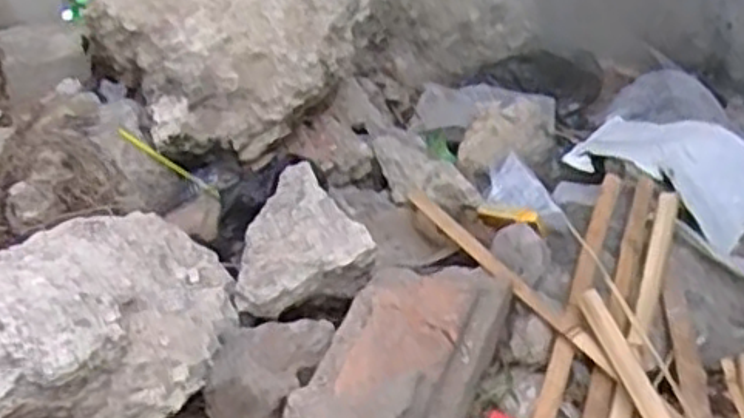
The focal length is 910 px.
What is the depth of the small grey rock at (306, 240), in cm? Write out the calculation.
Opposite edges: (305, 161), (305, 304)
Real size ≈ 17.7 cm
Size in pixels = 304 - 161 = 143 px
Distance = focal length × real size / size in pixels = 910 × 17.7 / 143 = 112.6 cm
